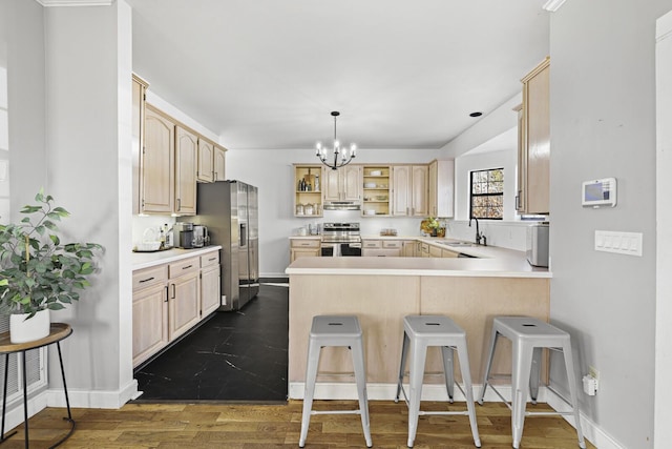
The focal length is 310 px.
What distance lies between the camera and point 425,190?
19.7ft

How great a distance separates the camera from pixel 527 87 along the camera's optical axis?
2.45 metres

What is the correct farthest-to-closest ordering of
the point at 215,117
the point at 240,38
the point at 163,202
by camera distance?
the point at 215,117, the point at 163,202, the point at 240,38

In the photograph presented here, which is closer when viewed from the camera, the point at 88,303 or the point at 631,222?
the point at 631,222

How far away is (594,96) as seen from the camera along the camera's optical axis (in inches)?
68.3

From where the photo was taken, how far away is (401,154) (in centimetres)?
624

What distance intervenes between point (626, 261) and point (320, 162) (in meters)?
5.04

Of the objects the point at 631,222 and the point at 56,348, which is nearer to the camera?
the point at 631,222

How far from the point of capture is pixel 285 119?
173 inches

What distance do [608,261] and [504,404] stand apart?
115cm

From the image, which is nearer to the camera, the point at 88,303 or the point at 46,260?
the point at 46,260

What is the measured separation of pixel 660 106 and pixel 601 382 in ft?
4.61

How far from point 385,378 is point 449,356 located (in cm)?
46

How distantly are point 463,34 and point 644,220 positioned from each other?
70.2 inches

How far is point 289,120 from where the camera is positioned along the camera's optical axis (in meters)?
4.45

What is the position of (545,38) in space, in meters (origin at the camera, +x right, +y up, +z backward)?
(1.63, 1.45, -2.45)

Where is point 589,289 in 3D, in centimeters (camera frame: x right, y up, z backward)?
(144, -37, -178)

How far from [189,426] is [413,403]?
4.36 ft

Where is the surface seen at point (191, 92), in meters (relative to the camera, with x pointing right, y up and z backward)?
(-1.61, 1.48, -3.51)

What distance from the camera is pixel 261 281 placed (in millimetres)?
5969

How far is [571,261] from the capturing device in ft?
6.35

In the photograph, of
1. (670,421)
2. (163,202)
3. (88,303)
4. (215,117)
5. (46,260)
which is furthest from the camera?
(215,117)

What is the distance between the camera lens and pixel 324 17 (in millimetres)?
2207
